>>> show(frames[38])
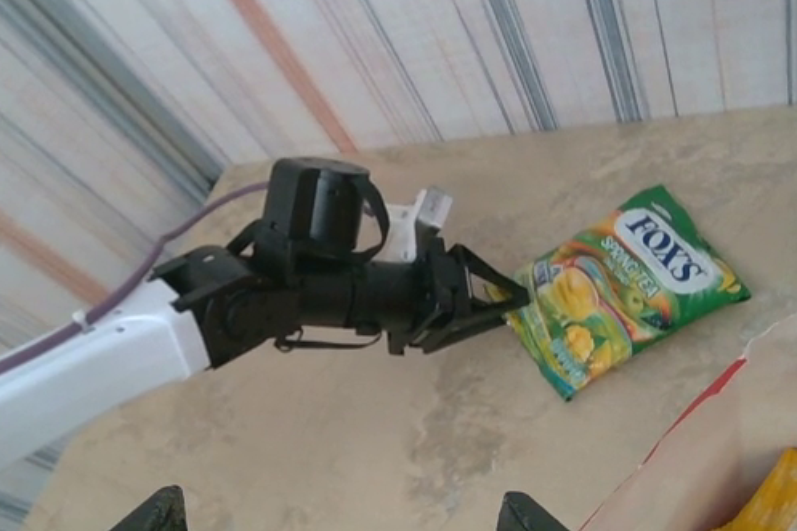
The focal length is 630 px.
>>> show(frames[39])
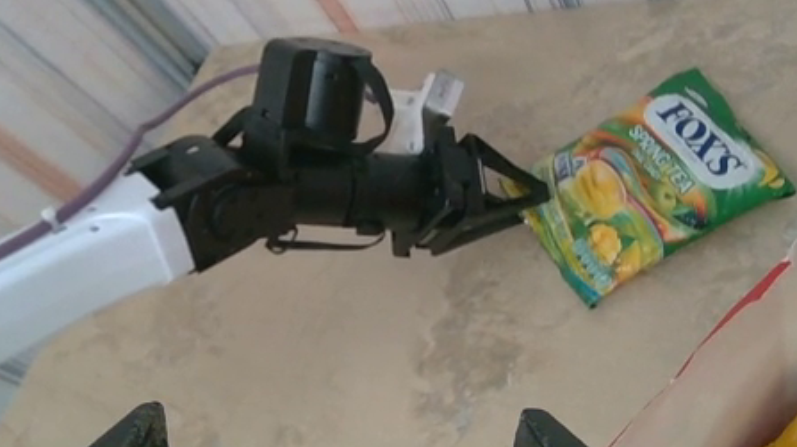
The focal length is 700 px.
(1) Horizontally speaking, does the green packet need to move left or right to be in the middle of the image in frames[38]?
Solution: left
